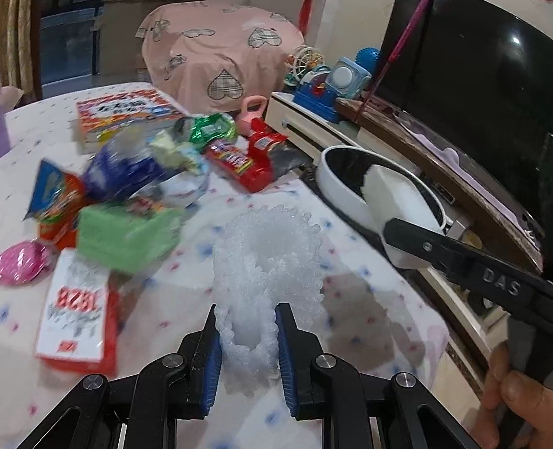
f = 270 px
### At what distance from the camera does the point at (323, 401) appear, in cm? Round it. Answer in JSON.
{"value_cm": 6}

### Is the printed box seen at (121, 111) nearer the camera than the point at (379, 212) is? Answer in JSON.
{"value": false}

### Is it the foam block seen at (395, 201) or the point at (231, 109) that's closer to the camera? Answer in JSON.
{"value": "foam block seen at (395, 201)"}

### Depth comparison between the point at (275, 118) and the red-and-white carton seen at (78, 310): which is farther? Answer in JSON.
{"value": "point at (275, 118)"}

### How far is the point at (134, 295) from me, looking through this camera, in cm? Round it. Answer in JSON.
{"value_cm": 17}

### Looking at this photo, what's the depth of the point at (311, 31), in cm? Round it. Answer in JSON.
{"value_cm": 134}

